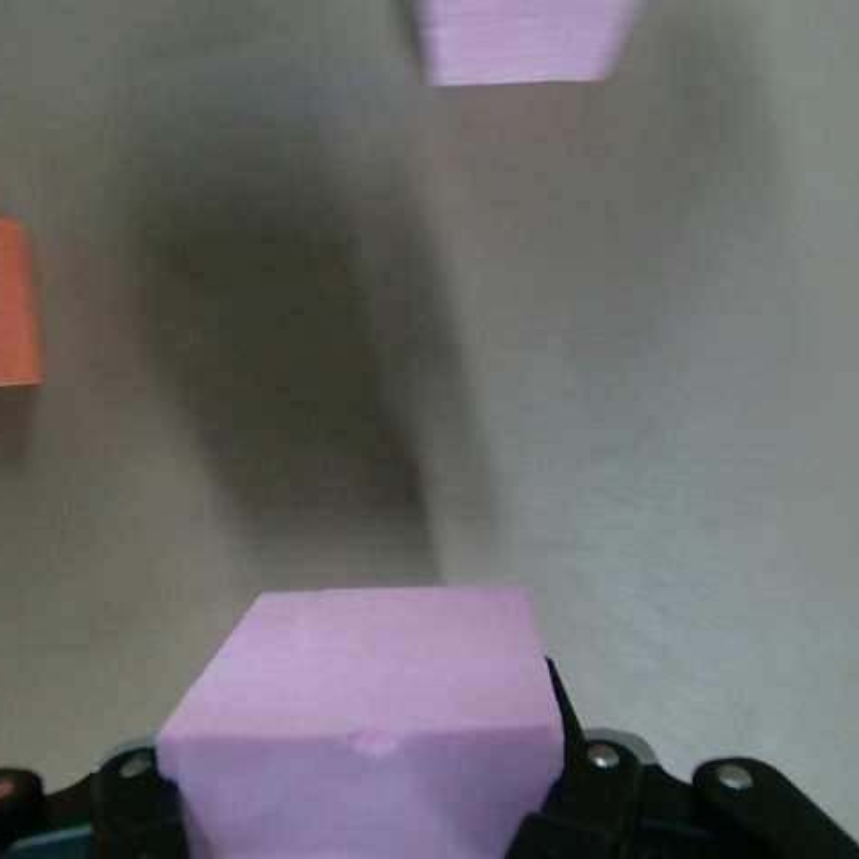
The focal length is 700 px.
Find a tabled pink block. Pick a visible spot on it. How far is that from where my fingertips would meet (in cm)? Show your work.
Where the fingertips would meet: pixel (391, 684), depth ≈ 16.4 cm
Tabled pink block: pixel (380, 723), depth ≈ 10.3 cm
Ahead = object depth − fingertip depth = 10.3 − 16.4 = -6.1 cm
Right of the fingertips ≈ 0.2 cm
Down from the fingertips ≈ -1.6 cm
Total distance = √(ahead² + right² + down²) = √((-6.1)² + 0.2² + (-1.6)²) = 6.3 cm
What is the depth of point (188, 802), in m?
0.105
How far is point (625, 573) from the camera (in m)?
0.255
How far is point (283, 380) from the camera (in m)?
0.256
